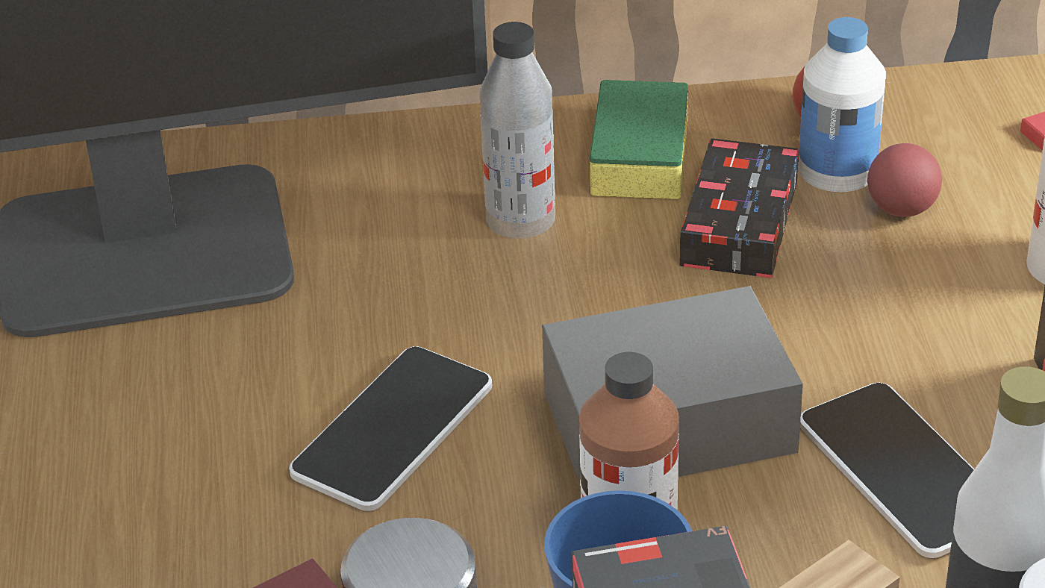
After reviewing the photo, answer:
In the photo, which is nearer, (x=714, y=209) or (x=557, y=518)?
(x=557, y=518)

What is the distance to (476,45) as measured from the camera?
1.64 metres

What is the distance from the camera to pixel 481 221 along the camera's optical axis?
5.629ft

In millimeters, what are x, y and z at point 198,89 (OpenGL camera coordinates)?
(-237, 150, -1613)

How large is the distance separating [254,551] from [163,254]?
32.1 centimetres

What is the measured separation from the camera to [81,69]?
158.3 cm

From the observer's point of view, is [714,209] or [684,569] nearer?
[684,569]

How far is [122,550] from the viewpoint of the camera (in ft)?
4.76

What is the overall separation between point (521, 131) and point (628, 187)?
0.425 feet

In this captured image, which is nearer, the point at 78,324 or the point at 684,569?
the point at 684,569

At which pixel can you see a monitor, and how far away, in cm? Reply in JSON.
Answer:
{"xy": [178, 81], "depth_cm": 160.6}

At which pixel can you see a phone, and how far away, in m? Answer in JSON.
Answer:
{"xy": [893, 462], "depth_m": 1.482}

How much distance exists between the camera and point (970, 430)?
1.51m

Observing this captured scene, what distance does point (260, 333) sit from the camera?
1.62 meters

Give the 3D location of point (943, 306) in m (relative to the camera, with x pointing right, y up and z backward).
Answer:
(0.310, -0.009, -1.619)

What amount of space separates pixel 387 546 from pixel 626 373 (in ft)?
0.62

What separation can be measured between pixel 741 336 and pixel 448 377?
0.21m

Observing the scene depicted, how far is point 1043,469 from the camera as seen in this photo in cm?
123.2

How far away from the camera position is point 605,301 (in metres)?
1.64
